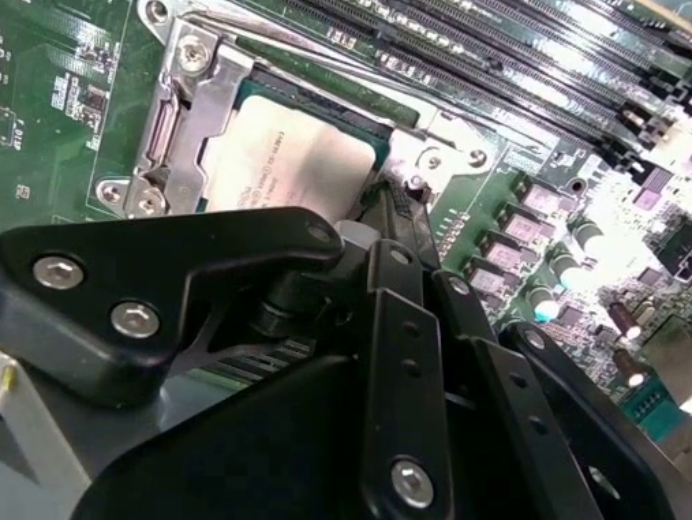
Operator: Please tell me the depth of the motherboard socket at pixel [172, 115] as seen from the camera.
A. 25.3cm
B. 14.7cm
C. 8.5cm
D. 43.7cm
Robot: B.
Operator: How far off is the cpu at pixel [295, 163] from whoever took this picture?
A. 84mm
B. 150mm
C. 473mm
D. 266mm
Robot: B.
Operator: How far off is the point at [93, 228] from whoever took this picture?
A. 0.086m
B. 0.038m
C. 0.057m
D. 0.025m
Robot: A.
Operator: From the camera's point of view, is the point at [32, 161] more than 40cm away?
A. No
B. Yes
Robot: A.
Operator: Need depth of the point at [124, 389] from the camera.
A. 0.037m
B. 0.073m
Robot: B.
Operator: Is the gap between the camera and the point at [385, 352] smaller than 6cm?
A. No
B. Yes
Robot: A.
